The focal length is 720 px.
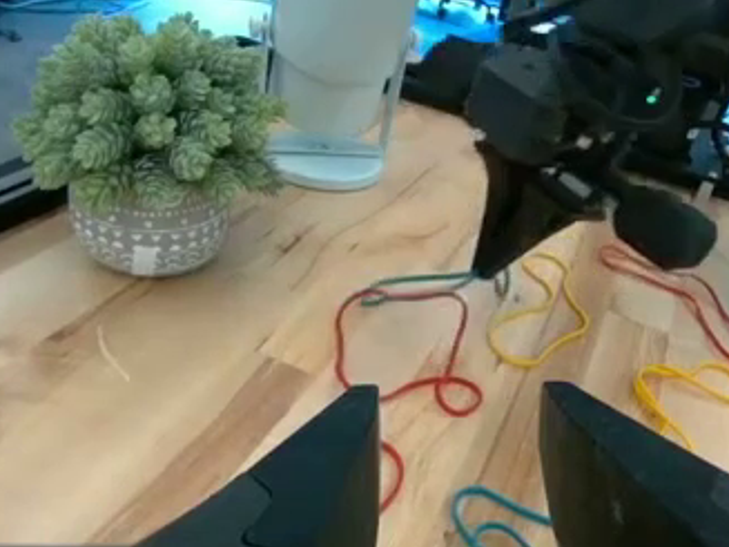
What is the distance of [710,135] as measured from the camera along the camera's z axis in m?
0.711

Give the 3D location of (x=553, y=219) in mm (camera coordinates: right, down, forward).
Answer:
(105, -30, 396)

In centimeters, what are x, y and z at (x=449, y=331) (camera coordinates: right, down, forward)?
(5.2, 3.6, 44.1)

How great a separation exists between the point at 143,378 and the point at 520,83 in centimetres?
23.3

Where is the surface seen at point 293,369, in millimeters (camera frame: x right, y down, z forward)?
(-38, 51, 389)

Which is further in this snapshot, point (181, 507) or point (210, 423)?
point (210, 423)

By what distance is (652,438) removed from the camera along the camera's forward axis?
8.2 centimetres

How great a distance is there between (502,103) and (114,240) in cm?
22.5

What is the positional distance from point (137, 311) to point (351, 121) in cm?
24.8

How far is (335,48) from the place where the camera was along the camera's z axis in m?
0.523

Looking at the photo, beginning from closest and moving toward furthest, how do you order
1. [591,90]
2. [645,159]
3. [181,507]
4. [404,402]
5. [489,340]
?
[181,507]
[591,90]
[404,402]
[489,340]
[645,159]

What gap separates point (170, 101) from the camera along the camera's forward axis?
377mm

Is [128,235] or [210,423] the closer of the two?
[210,423]

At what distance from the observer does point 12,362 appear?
1.191 ft

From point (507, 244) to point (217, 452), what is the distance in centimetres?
19.7

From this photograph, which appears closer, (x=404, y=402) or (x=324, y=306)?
(x=404, y=402)

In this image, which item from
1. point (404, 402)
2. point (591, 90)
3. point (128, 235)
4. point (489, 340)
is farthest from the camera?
point (489, 340)

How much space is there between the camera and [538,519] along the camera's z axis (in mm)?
323

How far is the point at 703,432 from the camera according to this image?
1.294 feet

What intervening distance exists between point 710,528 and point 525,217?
34.8 centimetres

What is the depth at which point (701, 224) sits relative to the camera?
13.74 inches

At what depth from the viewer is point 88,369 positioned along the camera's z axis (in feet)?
1.201

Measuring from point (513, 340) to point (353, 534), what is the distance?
377mm
